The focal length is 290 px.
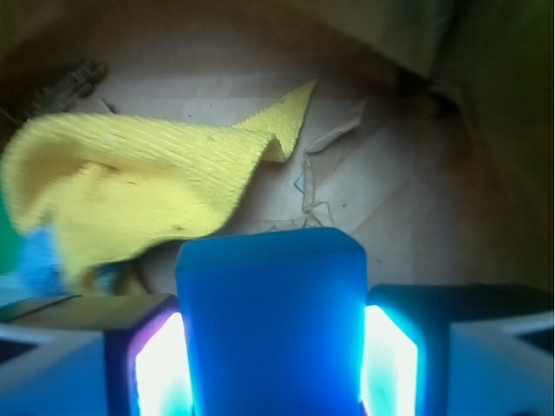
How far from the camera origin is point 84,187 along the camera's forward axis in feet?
0.38

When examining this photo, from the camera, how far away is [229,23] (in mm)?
130

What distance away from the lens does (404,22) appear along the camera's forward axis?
79 millimetres

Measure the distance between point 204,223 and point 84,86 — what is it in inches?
4.40

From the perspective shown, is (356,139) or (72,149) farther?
(356,139)

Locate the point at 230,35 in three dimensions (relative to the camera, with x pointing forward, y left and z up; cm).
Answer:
(13.4, 1.6, 8.5)

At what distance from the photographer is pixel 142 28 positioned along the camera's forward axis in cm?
13.2

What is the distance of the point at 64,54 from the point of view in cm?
13.9

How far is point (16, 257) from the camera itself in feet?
0.43

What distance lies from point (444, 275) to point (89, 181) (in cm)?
17.4

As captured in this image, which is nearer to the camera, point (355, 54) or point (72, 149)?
point (72, 149)

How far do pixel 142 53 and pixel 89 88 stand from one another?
3.6cm

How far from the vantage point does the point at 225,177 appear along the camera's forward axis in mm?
97

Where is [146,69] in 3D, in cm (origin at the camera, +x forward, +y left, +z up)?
(14.6, 6.1, 7.5)

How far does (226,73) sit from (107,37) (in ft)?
0.20

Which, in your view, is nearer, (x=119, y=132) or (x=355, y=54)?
(x=119, y=132)

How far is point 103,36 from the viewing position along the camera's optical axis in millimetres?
135

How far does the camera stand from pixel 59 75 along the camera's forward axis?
14.5 centimetres

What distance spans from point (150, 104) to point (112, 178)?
0.05 meters

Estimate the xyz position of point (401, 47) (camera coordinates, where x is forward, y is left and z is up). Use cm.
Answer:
(8.7, -4.4, 5.3)
